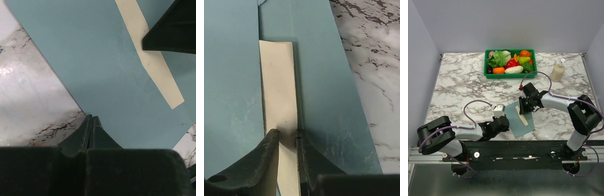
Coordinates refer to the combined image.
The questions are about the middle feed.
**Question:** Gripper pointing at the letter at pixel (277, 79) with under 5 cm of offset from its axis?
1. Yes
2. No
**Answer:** 1.

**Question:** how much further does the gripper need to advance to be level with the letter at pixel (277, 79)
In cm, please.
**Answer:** 1.6 cm

